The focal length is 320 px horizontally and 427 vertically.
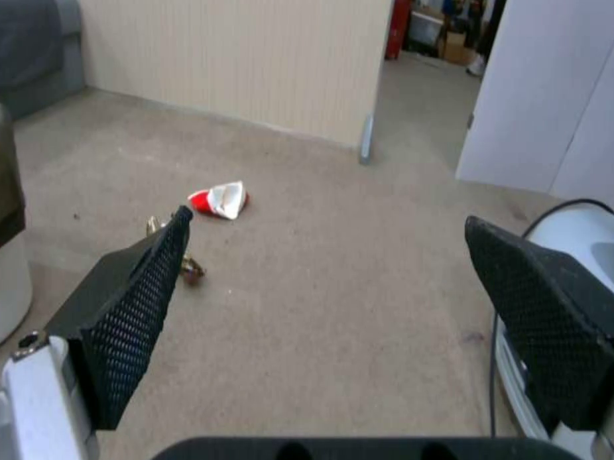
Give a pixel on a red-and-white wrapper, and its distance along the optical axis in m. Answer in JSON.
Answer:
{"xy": [219, 198], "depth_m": 0.878}

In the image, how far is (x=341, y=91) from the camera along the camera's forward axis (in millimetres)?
1334

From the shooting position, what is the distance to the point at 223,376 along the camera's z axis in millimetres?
547

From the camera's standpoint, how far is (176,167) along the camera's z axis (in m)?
1.049

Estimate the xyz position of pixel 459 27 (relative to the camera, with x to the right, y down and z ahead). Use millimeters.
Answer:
(1859, -1852, 3939)

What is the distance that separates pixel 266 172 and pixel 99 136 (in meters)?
0.598

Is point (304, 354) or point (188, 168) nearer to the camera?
point (304, 354)

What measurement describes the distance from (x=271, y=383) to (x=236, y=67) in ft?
3.538

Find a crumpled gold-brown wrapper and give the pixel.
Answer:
(185, 260)

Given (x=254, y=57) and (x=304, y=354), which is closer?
(x=304, y=354)

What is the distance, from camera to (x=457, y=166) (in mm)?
1446

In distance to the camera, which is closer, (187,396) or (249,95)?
(187,396)

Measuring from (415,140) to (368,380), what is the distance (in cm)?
123.7

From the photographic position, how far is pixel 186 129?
126.8cm

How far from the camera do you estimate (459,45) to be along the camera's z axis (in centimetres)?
383.5

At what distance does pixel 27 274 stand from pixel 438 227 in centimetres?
102.2

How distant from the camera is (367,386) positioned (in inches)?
22.65

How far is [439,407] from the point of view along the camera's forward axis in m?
0.564

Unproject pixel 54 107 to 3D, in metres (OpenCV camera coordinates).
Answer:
(-0.976, -0.355, 1.233)
